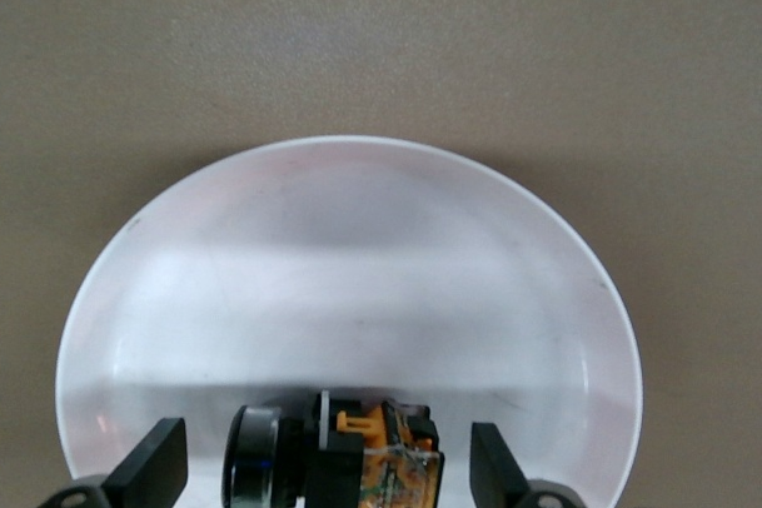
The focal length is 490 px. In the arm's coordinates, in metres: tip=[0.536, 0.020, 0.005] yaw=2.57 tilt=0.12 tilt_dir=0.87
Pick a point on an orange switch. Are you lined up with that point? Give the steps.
Orange switch: at (338, 473)
Going straight down, the gripper lands at: (332, 433)
Gap right in the picture ≈ 0.002 m
Gap up in the picture ≈ -0.002 m
Picture right, in the arm's axes = (cos(yaw), sin(yaw)) = (cos(2.57), sin(2.57)) = (-0.841, 0.541)
Picture up, in the arm's axes = (-sin(yaw), cos(yaw)) = (-0.541, -0.841)
Move = gap right · picture right + gap up · picture up = 0.002 · (-0.841, 0.541) + (-0.002) · (-0.541, -0.841) = (-0.001, 0.003) m
Goal = tip + move = (0.536, 0.020) + (-0.001, 0.003) = (0.535, 0.023) m
Length of the move = √((-0.001)² + 0.003²) = 0.003 m
Lined up (within 0.02 m)? 0.003 < 0.02, so yes
